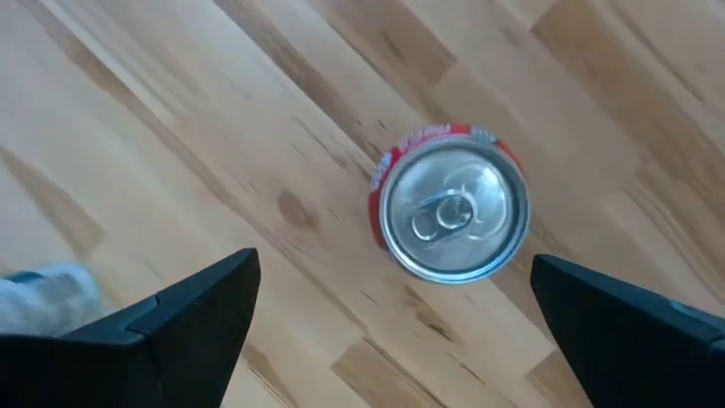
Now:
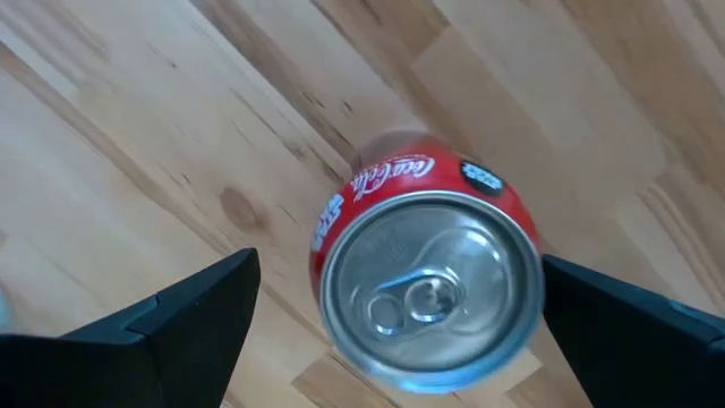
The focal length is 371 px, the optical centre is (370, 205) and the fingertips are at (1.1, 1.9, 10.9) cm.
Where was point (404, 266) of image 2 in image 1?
[436, 190]
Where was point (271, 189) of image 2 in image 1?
[319, 193]
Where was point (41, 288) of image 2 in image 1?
[127, 280]
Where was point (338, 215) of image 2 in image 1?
[388, 165]
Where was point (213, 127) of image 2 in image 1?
[276, 144]
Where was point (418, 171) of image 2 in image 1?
[440, 130]
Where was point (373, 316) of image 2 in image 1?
[416, 228]
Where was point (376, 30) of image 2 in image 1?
[401, 67]
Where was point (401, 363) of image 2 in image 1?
[436, 263]
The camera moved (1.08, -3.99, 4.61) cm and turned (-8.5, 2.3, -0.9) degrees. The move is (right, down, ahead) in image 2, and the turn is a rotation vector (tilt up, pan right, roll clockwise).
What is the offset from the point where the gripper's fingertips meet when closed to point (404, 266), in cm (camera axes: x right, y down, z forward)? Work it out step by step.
Same point in image 1: (436, 190)
Lens distortion: small
With the camera's turn undone = (436, 190) rotated by (8.5, -2.3, 0.9) degrees = (422, 135)
Shift in y = 135 - 266 = -131 px
Pixels from centre = 135 - 205 = -70 px
Depth = (focal length · move down - pixels from centre · move ahead) / shift = (371 · (-3.99) - (-70) · 4.61) / (-131) = (-1480.29 - (-322.7)) / (-131) = -1157.59 / (-131) = 8.8 cm
Right of the camera = (x - centre x) · depth / focal length = (404 - 370) · 8.8 / 371 = 0.8 cm
Down from the camera = (y - centre y) · depth / focal length = (266 - 205) · 8.8 / 371 = 1.4 cm
Offset = (right, down, depth) - fingertips = (0.8, 1.4, 8.8) - (1.1, 1.9, 10.9) = (-0.3, -0.5, -2.1) cm
Between the fingers? maybe
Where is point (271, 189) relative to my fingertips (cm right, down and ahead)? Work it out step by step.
Same point in image 1: (319, 193)
Lens distortion: small
With the camera's turn undone = (319, 193) rotated by (8.5, -2.3, 0.9) degrees = (303, 136)
Shift in y = 136 - 189 = -53 px
Pixels from centre = 136 - 205 = -69 px
Depth = (focal length · move down - pixels from centre · move ahead) / shift = (371 · (-3.99) - (-69) · 4.61) / (-53) = (-1480.29 - (-318.09)) / (-53) = -1162.2 / (-53) = 21.9 cm
Right of the camera = (x - centre x) · depth / focal length = (271 - 370) · 21.9 / 371 = -5.8 cm
Down from the camera = (y - centre y) · depth / focal length = (189 - 205) · 21.9 / 371 = -0.9 cm
Offset = (right, down, depth) - fingertips = (-5.8, -0.9, 21.9) - (1.1, 1.9, 10.9) = (-6.9, -2.8, 11.0) cm
Between the fingers? no
